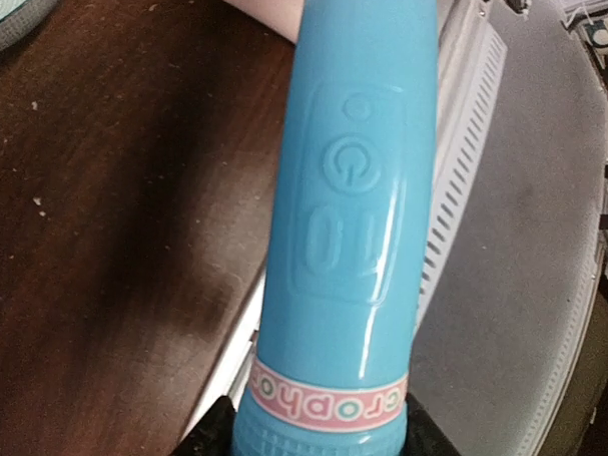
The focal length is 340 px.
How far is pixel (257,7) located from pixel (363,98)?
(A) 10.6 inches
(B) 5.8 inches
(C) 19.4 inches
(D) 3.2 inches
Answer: (B) 5.8 inches
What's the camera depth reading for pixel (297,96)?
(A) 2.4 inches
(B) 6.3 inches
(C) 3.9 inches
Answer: (A) 2.4 inches
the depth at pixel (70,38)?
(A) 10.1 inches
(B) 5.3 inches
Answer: (B) 5.3 inches
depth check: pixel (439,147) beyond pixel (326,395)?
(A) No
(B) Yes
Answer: (B) Yes
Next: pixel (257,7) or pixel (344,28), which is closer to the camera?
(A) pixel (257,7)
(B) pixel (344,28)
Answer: (B) pixel (344,28)
